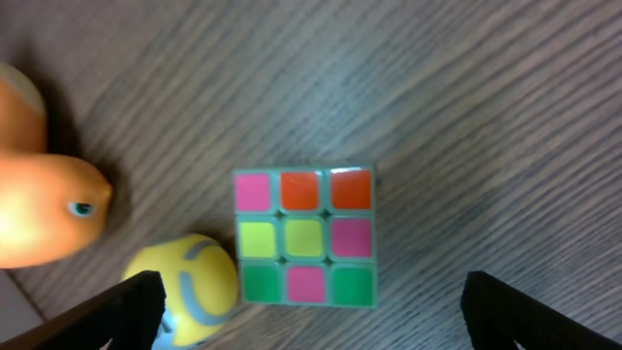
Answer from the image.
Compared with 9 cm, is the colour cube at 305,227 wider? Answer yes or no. no
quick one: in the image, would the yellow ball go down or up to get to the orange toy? up
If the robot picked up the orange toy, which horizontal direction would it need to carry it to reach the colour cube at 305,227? right
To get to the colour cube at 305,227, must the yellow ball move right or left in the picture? right
